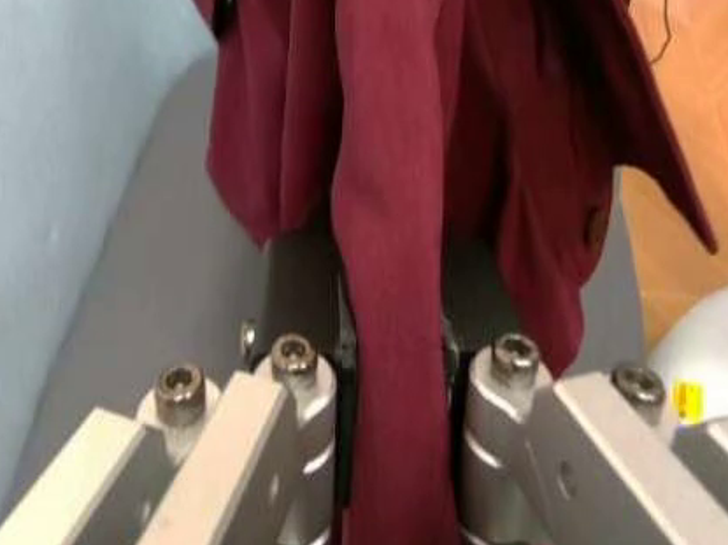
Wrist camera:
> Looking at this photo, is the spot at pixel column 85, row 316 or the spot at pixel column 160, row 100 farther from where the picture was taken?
The spot at pixel column 160, row 100, it's more distant.
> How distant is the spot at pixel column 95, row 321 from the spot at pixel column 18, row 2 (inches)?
About 10.8in, straight-line.
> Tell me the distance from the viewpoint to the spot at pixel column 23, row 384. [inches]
The depth is 22.9in.
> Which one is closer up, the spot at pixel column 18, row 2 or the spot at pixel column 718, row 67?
The closer one is the spot at pixel column 18, row 2.
